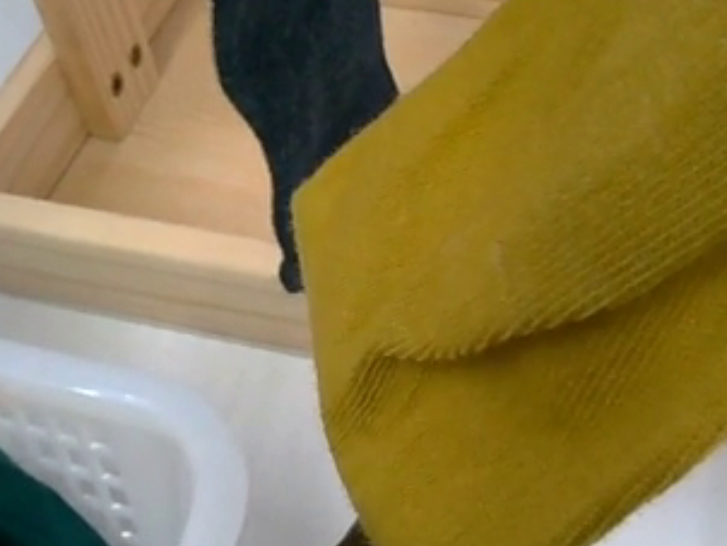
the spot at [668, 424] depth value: 2.8 in
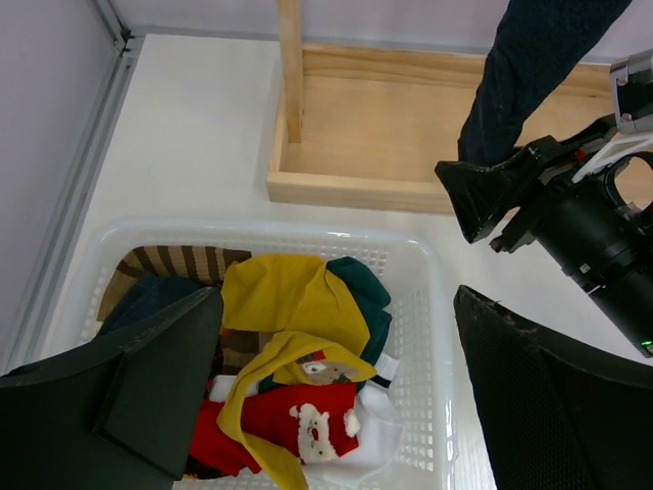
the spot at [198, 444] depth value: 14.2 in
